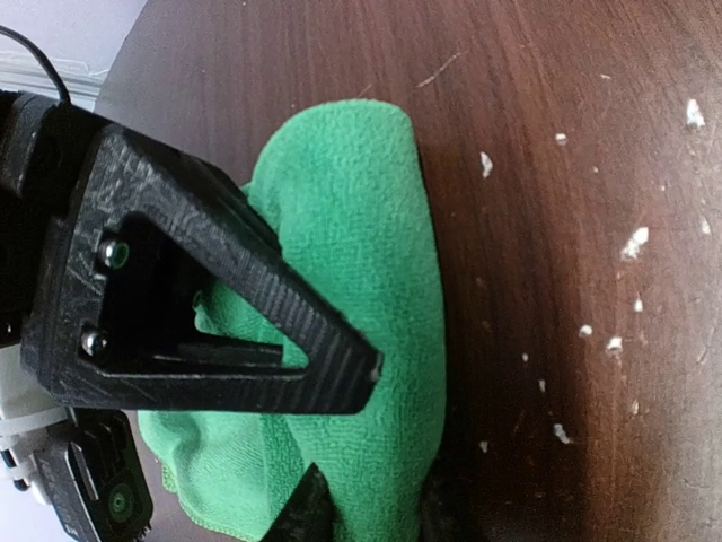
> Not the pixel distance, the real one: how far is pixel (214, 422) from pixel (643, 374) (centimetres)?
15.6 centimetres.
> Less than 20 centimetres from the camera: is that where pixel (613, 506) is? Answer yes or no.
Yes.
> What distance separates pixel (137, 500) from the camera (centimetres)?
10.7 centimetres.
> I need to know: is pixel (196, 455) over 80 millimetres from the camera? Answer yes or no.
Yes.
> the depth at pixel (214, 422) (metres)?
0.147 metres.
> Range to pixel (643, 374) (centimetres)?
6.6 centimetres.
